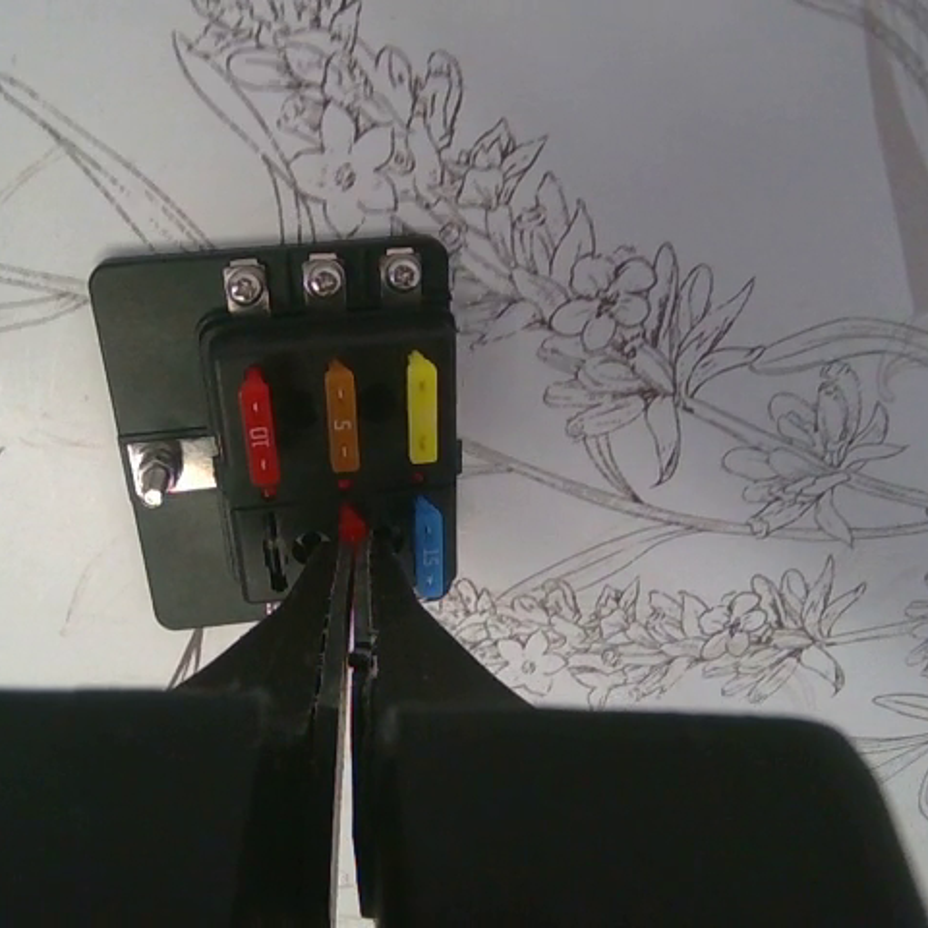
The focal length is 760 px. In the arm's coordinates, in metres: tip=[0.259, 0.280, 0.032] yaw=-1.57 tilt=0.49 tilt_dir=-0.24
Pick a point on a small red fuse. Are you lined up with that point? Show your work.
Small red fuse: pixel (354, 519)
Spot straight below the gripper: (320, 497)
Offset right in the image ≈ 0.005 m
Offset up in the image ≈ 0.006 m (measured in the arm's xy plane; from this camera angle, the point appears below the landing spot)
Image right, in the arm's axes = (cos(yaw), sin(yaw)) = (cos(-1.57), sin(-1.57)) = (0.001, -1.000)
Image up, in the arm's axes = (-sin(yaw), cos(yaw)) = (1.000, 0.001)
Move = offset right * image right + offset up * image up = 0.005 * (0.001, -1.000) + 0.006 * (1.000, 0.001) = (0.006, -0.005) m
New position = tip + move = (0.259, 0.280) + (0.006, -0.005) = (0.265, 0.275) m
Distance to move = sqrt(0.006^2 + (-0.005)^2) = 0.008 m
Lined up (within 0.02 m)? 0.008 < 0.02, so yes
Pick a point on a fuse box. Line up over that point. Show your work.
Fuse box: pixel (287, 435)
Spot straight below the gripper: (320, 497)
Offset right in the image ≈ -0.007 m
Offset up in the image ≈ 0.023 m
Image right, in the arm's axes = (cos(yaw), sin(yaw)) = (cos(-1.57), sin(-1.57)) = (0.001, -1.000)
Image up, in the arm's axes = (-sin(yaw), cos(yaw)) = (1.000, 0.001)
Move = offset right * image right + offset up * image up = -0.007 * (0.001, -1.000) + 0.023 * (1.000, 0.001) = (0.023, 0.007) m
New position = tip + move = (0.259, 0.280) + (0.023, 0.007) = (0.282, 0.287) m
Distance to move = sqrt(0.023^2 + 0.007^2) = 0.024 m
Lined up to begin with (within 0.02 m)? 0.024 >= 0.02, so no
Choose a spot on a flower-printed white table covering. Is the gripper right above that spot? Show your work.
Flower-printed white table covering: pixel (702, 157)
Spot straight below the gripper: (320, 497)
Offset right in the image ≈ 0.079 m
Offset up in the image ≈ 0.073 m
Image right, in the arm's axes = (cos(yaw), sin(yaw)) = (cos(-1.57), sin(-1.57)) = (0.001, -1.000)
Image up, in the arm's axes = (-sin(yaw), cos(yaw)) = (1.000, 0.001)
Move = offset right * image right + offset up * image up = 0.079 * (0.001, -1.000) + 0.073 * (1.000, 0.001) = (0.073, -0.079) m
New position = tip + move = (0.259, 0.280) + (0.073, -0.079) = (0.332, 0.201) m
Distance to move = sqrt(0.073^2 + (-0.079)^2) = 0.108 m
Lined up (within 0.02 m)? 0.108 >= 0.02, so no
